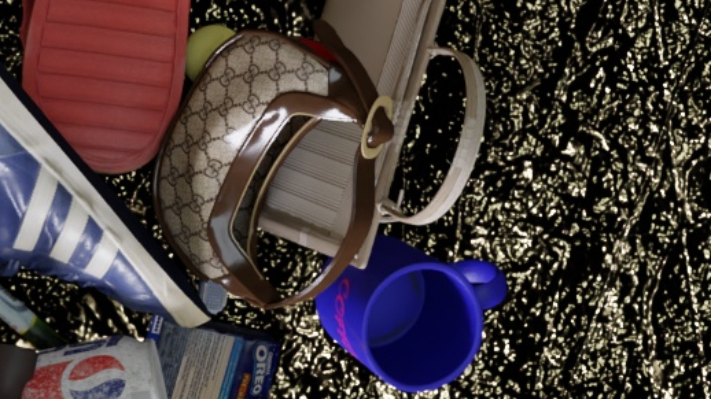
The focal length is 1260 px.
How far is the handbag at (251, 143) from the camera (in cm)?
72.1
